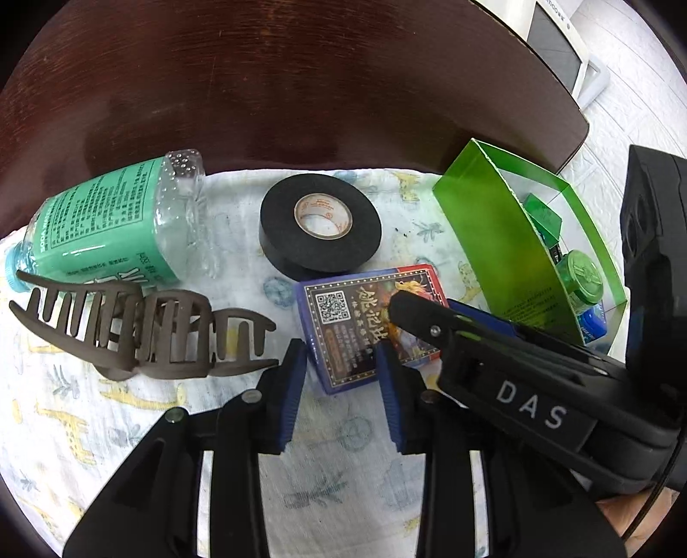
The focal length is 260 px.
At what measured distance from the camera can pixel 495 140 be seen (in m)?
0.189

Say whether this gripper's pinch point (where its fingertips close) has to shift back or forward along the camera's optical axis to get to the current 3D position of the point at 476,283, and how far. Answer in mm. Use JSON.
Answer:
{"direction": "forward", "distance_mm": 65}

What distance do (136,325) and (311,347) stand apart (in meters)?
0.077

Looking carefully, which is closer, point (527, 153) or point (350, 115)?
point (350, 115)

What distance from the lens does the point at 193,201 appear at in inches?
3.97

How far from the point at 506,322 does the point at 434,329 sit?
0.184ft

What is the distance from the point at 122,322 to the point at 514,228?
22.5 cm

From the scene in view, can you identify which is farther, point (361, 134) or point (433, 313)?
point (361, 134)

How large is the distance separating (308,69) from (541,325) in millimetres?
210

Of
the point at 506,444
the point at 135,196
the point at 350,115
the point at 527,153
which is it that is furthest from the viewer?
the point at 527,153

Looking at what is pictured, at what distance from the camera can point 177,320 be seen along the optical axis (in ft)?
0.277

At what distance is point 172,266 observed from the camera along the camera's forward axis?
96 mm

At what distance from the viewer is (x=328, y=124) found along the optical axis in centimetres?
13.8

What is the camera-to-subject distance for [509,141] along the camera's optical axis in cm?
19.3

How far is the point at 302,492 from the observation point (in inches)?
3.82

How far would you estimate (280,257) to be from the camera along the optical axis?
0.442 ft

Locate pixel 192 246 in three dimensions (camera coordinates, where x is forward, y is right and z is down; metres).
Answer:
(0.107, -0.072, -0.017)

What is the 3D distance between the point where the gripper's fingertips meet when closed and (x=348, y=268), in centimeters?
4.4

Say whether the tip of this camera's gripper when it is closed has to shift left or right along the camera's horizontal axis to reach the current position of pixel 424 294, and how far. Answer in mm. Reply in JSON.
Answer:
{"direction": "right", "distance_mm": 46}

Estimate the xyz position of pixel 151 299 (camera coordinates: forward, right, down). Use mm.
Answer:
(82, -75, 6)

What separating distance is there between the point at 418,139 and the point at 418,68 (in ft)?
0.202

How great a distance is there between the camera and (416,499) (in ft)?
0.356

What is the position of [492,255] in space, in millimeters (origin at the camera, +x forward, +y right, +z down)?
(179, 111, -21)

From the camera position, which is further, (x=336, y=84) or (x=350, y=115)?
(x=350, y=115)

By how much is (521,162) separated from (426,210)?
5.17 inches

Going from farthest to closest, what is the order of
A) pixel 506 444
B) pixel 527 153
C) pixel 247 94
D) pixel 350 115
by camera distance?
1. pixel 527 153
2. pixel 350 115
3. pixel 247 94
4. pixel 506 444

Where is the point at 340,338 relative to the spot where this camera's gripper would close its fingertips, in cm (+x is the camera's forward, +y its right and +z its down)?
(-0.8, -0.3, -0.9)
